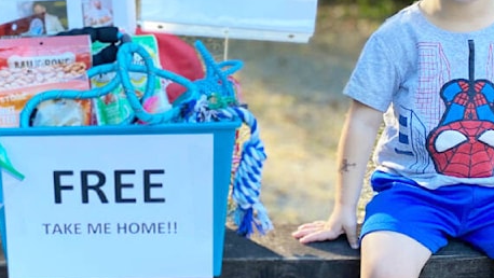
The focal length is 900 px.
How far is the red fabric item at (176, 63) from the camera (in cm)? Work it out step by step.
Opposite edges: (154, 33), (173, 101)
True size ≈ 14.1 cm
Size in the image = √((173 - 154)² + (101 - 33)²) = 71 px
Distance from the camera = focal length × true size / size in the image = 900 × 14.1 / 71 = 178.7 cm
